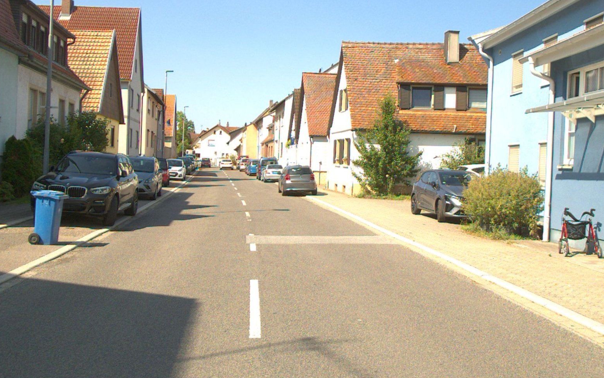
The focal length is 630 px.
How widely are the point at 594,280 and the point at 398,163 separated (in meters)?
20.6

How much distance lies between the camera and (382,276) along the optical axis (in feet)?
30.0

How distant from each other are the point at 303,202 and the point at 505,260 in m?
15.5

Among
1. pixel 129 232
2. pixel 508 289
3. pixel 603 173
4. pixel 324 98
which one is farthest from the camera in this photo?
pixel 324 98

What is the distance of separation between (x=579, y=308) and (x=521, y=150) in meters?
13.0

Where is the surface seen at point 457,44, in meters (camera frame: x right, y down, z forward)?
(8.03, -7.11, 32.30)

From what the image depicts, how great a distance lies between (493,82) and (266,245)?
12.7 meters

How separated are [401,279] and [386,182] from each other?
21323 mm

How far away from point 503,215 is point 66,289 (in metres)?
10.1

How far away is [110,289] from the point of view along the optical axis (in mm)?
7975

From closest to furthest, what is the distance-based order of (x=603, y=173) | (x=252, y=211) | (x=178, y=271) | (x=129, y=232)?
(x=178, y=271), (x=603, y=173), (x=129, y=232), (x=252, y=211)

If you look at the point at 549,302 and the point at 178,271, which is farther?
the point at 178,271

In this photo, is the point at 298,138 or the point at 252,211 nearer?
the point at 252,211

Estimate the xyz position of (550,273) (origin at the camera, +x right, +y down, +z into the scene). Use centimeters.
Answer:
(367, 119, 929)

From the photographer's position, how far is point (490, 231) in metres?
14.5

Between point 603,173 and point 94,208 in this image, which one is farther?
point 94,208

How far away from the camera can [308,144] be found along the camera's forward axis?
46.8 m

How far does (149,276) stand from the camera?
8885 mm

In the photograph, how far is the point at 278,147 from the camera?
68.0 metres

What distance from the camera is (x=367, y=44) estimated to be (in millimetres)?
33605

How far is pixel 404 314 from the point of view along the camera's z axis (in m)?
6.74

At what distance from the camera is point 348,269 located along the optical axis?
968cm

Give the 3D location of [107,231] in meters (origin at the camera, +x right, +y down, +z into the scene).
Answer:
(-4.43, 0.92, 14.46)
